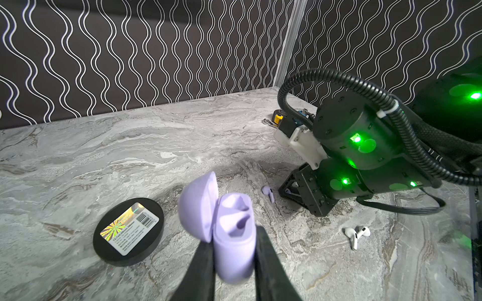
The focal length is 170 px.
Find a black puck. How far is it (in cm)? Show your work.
Pixel: (128, 234)
Opposite edges: (109, 210), (151, 252)
Size in pixels = sqrt((151 - 109)^2 + (252 - 210)^2) = 59 px
True size ≈ 8.3 cm
Distance = focal length * true size / size in pixels = 170 * 8.3 / 59 = 23.9 cm
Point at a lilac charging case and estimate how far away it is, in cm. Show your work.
Pixel: (220, 218)
Opposite edges: (204, 241), (252, 206)
Size in pixels = sqrt((252 - 204)^2 + (241 - 206)^2) = 59 px
True size ≈ 2.7 cm
Distance = focal length * true size / size in pixels = 170 * 2.7 / 59 = 7.8 cm
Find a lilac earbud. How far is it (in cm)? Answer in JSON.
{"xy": [266, 190], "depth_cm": 33.3}
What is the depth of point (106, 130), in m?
0.403
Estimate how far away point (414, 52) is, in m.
0.507
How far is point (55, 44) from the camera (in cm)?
36.7
